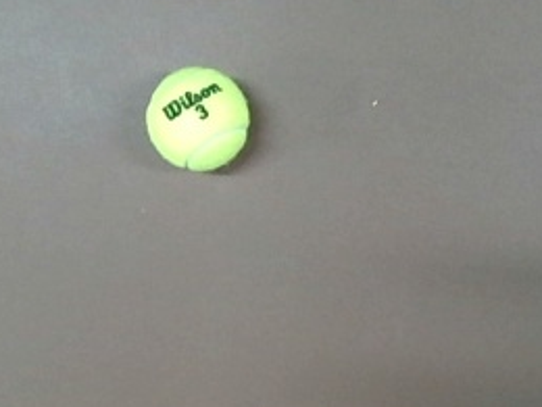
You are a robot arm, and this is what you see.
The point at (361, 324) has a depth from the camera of 595 mm.
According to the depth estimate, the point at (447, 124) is 585 mm from the camera.
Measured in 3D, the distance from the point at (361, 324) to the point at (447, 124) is 156 mm.
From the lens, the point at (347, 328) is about 595 mm away.
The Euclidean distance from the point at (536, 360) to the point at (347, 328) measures 143 mm.
